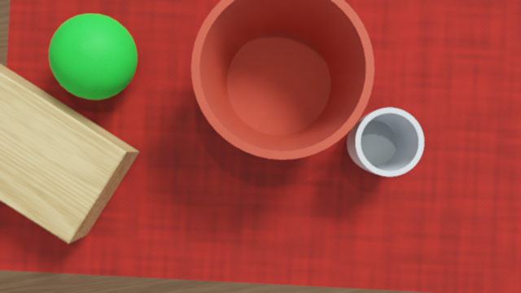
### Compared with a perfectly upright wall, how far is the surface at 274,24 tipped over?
10 degrees

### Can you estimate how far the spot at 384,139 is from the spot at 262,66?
8 centimetres

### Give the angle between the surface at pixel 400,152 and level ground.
86 degrees

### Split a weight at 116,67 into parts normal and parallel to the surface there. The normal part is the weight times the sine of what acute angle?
40 degrees

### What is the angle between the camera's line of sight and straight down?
1 degree

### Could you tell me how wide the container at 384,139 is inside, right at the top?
3 centimetres

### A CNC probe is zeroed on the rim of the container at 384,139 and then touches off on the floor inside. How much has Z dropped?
4 centimetres

